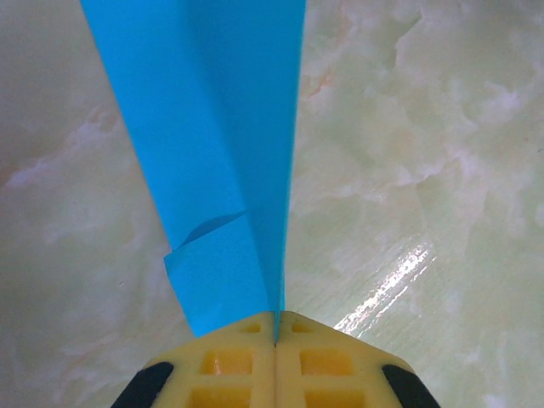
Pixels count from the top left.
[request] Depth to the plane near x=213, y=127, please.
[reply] Approximately 0.12 metres
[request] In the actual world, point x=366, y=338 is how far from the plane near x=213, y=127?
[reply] Approximately 0.10 metres
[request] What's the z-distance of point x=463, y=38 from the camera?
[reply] Approximately 0.15 metres
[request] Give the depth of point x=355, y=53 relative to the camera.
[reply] Approximately 0.14 metres
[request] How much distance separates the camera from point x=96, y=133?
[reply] Approximately 0.12 metres
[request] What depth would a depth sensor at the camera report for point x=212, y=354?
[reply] Approximately 0.07 metres
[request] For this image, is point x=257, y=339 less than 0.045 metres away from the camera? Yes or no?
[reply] No
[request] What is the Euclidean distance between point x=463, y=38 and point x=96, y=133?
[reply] Approximately 0.16 metres
